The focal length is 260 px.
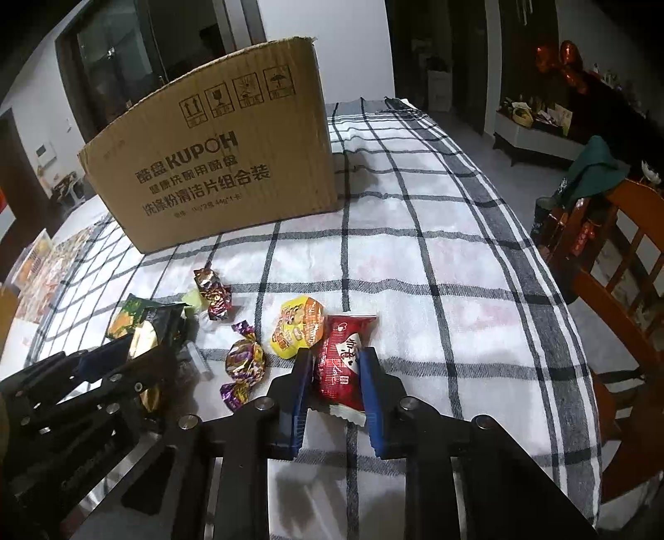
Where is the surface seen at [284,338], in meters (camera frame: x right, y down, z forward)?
(-0.028, 0.028, 0.134)

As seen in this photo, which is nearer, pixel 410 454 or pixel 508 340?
pixel 410 454

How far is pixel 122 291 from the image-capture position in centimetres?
21.0

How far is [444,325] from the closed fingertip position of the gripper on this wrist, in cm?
6.5

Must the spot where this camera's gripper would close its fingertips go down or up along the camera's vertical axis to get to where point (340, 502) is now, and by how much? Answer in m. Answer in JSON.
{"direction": "down", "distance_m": 0.067}

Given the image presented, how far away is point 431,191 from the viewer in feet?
0.730

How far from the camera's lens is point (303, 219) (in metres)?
0.221

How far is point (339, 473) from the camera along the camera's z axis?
10.1 cm

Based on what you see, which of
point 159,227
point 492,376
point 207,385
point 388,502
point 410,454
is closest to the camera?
point 410,454

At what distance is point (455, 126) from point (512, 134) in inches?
37.80

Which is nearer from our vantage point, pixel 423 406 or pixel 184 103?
pixel 423 406

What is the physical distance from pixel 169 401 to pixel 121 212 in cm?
19.3

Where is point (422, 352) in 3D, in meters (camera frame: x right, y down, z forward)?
(0.048, 0.037, 0.134)

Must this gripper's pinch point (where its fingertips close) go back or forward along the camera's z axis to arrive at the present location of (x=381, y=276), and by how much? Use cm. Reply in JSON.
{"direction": "forward", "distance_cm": 4.1}

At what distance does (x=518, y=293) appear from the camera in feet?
0.468

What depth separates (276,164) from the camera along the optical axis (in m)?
0.176

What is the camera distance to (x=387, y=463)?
10.1 cm

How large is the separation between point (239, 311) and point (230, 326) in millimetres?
13

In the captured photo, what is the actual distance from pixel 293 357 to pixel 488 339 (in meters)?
0.116

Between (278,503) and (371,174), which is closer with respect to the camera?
(278,503)

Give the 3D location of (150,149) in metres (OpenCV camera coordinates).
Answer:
(-0.149, -0.110, 0.143)

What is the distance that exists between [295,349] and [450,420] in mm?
86

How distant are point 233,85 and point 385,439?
8.00 inches

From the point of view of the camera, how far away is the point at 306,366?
4.19 inches

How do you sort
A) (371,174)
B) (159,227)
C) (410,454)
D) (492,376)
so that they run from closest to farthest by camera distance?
(410,454), (492,376), (159,227), (371,174)

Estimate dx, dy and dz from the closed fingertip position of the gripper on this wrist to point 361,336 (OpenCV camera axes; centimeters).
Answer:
(1.2, -1.0, 0.3)

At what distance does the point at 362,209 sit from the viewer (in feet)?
0.713
